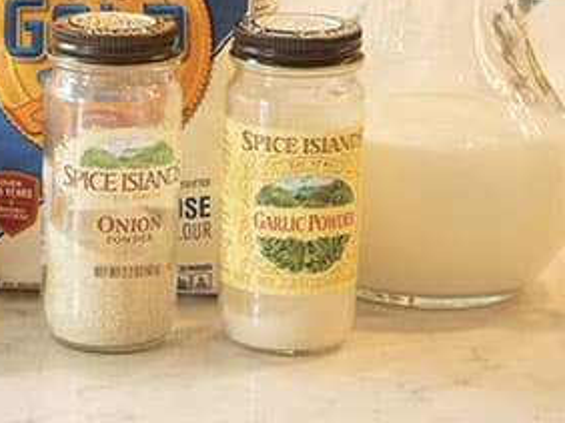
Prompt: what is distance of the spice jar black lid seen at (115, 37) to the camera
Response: 1.000 m

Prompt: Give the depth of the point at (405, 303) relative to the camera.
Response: 1.069 m

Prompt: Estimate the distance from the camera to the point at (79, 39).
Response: 1.003 m

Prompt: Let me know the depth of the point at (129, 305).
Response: 1.020 m

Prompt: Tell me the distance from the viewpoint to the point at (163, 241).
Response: 1.022 m

